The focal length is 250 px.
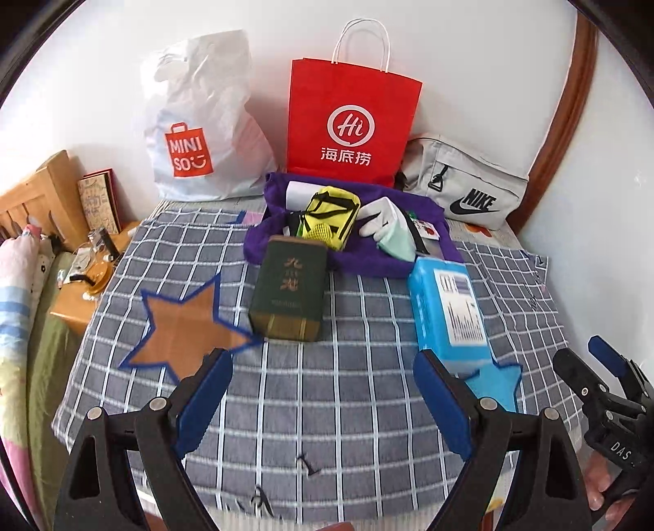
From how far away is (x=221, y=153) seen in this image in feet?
1.123

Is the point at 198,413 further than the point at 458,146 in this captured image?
No

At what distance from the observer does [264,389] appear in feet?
0.856

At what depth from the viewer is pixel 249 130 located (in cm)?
35.6

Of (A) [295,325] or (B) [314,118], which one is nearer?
(A) [295,325]

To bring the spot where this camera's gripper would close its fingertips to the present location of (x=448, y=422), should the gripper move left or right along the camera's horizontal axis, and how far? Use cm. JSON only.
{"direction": "right", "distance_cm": 4.6}

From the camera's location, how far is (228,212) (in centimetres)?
42.7

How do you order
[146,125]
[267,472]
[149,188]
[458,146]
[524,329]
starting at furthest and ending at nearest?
[149,188], [458,146], [524,329], [146,125], [267,472]

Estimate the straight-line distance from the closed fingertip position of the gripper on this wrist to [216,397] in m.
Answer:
0.061

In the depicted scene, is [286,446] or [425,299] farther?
[425,299]

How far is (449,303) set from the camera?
11.69 inches

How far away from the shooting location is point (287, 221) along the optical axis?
1.375ft

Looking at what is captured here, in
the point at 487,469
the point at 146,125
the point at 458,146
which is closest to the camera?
the point at 487,469

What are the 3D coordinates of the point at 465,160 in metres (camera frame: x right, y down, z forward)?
(0.303, -0.263, 0.425)

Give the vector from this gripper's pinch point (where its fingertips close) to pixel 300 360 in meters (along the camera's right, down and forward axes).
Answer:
(-0.027, 0.056, 0.160)

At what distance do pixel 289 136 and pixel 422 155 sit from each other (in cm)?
27.3

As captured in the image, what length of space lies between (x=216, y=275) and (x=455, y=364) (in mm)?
345

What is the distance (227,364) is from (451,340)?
0.841ft

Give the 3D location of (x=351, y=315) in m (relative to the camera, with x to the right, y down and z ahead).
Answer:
(0.038, 0.043, 0.340)

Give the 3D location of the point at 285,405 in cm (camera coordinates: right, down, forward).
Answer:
(-4.1, 13.4, 25.3)

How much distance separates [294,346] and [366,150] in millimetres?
374

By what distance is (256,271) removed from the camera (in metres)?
0.357

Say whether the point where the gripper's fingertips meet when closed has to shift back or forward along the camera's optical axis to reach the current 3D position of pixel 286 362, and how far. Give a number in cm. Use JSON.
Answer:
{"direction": "forward", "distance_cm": 15.6}

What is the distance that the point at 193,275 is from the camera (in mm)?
341

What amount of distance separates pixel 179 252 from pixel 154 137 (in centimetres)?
22.4

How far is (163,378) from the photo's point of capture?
0.244 m

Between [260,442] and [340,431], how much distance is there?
0.088 metres
